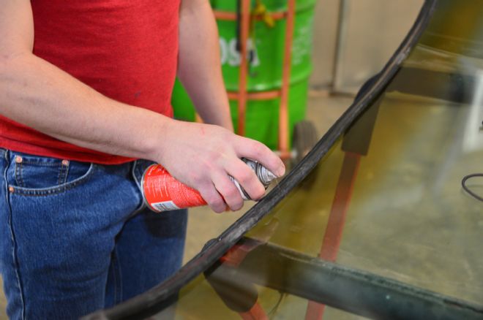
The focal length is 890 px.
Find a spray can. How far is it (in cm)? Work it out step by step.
Location: (185, 194)
Edges: (143, 193), (276, 177)
Span in the image = √((276 - 143)² + (193 - 177)²) = 134 px
Physical span ≈ 18.5 cm
Depth = focal length · physical span / span in the image = 890 · 18.5 / 134 = 122.9 cm
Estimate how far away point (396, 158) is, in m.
1.461
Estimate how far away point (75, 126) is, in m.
1.163
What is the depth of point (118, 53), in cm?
129.3
